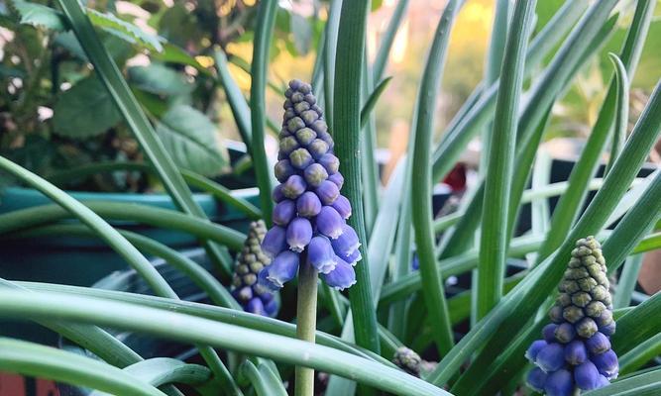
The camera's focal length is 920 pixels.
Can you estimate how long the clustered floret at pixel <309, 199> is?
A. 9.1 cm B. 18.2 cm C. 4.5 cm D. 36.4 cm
C. 4.5 cm
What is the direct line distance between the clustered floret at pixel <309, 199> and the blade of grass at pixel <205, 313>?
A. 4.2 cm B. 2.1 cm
A. 4.2 cm
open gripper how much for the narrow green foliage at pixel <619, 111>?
0.4 cm
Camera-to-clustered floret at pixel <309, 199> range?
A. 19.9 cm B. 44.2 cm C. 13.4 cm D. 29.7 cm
A. 19.9 cm
